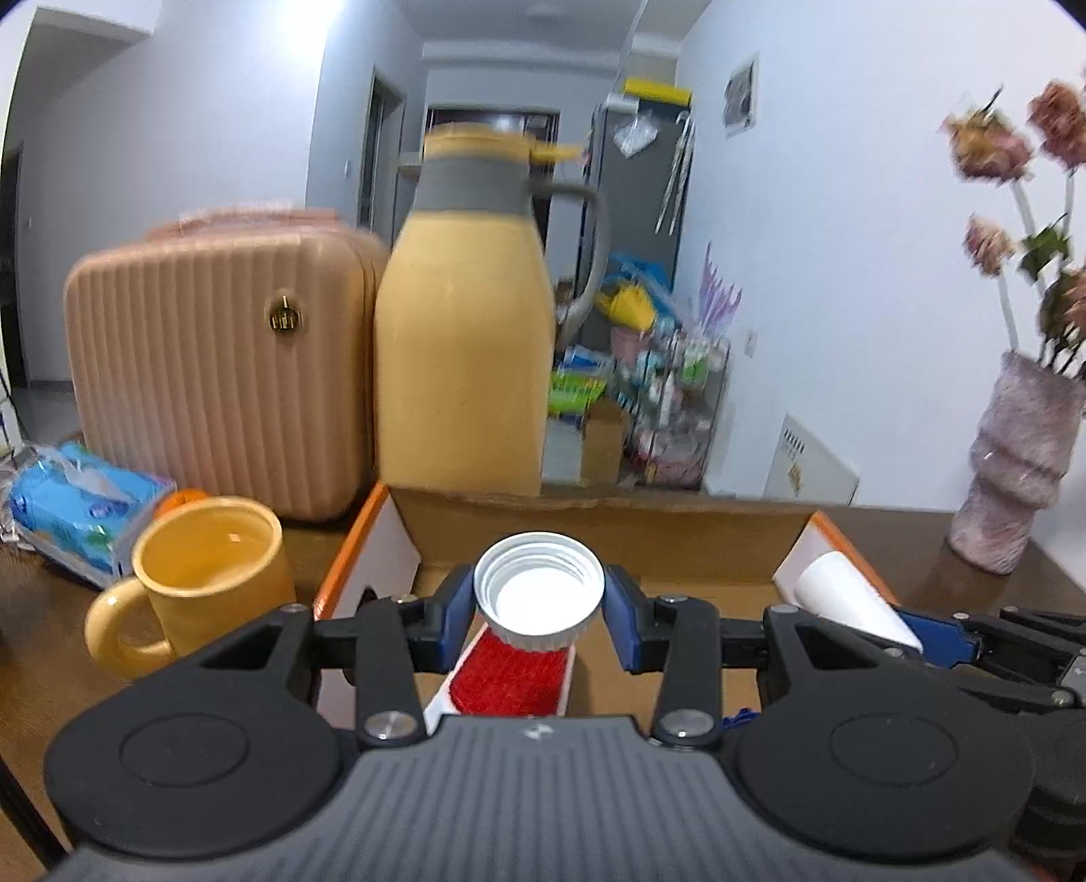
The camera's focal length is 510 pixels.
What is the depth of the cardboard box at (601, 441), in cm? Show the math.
Real span ≈ 17.1 cm
Endpoints: (583, 440), (624, 443)
Span in the image = sqrt((624 - 583)^2 + (443 - 440)^2) = 41 px
Distance from the camera = focal length * real span / span in the image = 510 * 17.1 / 41 = 212.7 cm
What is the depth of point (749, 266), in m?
1.719
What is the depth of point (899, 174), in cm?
80.9
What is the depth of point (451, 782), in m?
0.049
